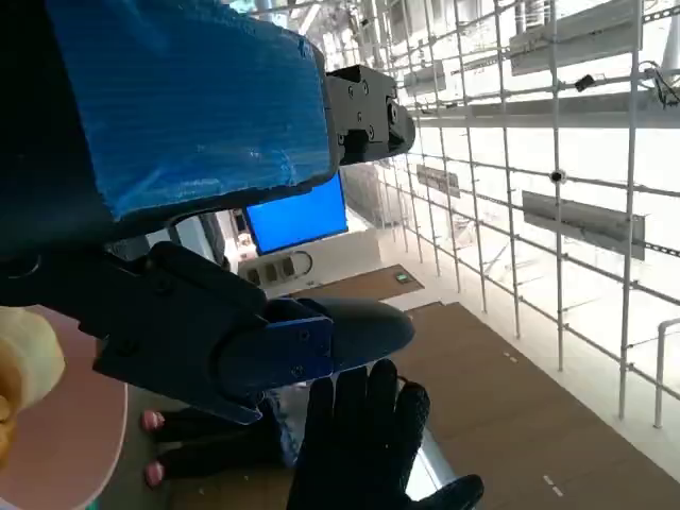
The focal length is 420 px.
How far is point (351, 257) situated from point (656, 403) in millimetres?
3215

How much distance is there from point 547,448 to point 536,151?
1904 mm

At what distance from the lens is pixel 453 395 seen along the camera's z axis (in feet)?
8.641

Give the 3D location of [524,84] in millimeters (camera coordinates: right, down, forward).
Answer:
(1253, -1170, 2790)

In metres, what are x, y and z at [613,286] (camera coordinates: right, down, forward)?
(1.715, 0.178, 2.577)

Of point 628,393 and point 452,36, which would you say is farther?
point 452,36

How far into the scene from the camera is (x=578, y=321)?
115.09 inches

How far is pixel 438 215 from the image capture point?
4.557 metres

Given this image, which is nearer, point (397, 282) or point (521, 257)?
point (521, 257)

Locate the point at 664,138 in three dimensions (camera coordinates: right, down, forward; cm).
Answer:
(158.2, -57.9, 200.3)

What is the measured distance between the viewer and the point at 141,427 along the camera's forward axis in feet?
6.805

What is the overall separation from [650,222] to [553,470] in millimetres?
1386

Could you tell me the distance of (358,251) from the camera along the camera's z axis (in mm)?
4999

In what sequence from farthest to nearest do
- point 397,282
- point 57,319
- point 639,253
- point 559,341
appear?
point 397,282 → point 559,341 → point 639,253 → point 57,319

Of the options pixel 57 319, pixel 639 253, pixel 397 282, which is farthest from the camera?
pixel 397 282

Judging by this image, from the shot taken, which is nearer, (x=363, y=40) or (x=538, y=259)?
(x=538, y=259)

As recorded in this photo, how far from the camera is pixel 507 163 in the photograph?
125.58 inches

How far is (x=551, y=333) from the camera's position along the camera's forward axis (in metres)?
3.112

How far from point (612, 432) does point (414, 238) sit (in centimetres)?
317.0

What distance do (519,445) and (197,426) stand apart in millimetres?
1724

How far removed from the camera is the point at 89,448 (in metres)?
0.286

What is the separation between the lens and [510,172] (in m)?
3.195

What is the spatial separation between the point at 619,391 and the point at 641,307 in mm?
528
